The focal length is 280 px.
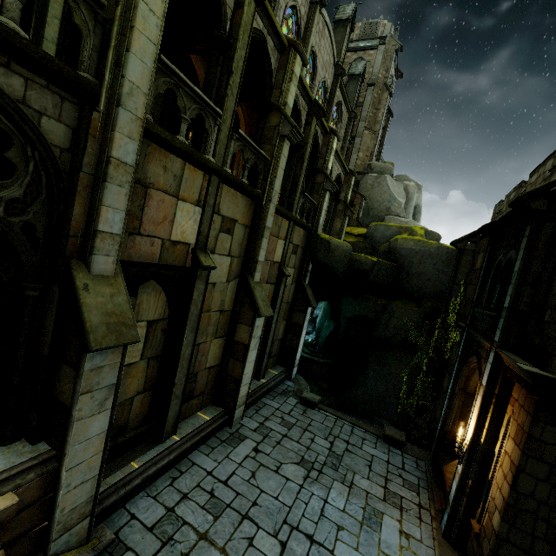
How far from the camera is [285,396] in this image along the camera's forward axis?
13.9m

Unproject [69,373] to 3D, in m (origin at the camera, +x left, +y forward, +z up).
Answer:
(3.69, 4.91, -1.70)

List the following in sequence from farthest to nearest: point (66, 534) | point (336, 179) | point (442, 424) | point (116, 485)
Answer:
point (336, 179)
point (442, 424)
point (116, 485)
point (66, 534)

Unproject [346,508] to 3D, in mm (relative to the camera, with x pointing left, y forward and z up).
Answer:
(-1984, 8086, -6709)

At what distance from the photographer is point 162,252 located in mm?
7035

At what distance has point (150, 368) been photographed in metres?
7.58

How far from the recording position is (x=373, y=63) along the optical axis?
29.7 m

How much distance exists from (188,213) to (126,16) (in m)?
3.86

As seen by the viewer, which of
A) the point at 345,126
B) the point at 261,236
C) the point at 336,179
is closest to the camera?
the point at 261,236

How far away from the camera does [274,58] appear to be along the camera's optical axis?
9.90 meters

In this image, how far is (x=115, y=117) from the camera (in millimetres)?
4855

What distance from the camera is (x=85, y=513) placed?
553cm

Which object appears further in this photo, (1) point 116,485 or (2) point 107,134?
(1) point 116,485

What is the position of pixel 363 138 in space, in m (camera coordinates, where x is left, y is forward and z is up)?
(-9.13, 29.66, 14.87)

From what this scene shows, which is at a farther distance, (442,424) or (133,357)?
(442,424)

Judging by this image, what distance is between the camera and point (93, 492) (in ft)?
18.3

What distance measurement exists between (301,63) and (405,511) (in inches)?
613

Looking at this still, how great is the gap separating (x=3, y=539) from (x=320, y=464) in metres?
8.18

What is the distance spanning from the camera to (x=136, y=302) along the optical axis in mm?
6688

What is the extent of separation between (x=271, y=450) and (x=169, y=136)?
10163 millimetres

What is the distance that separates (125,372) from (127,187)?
444cm

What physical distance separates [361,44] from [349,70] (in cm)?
628

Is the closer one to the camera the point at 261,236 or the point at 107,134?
the point at 107,134
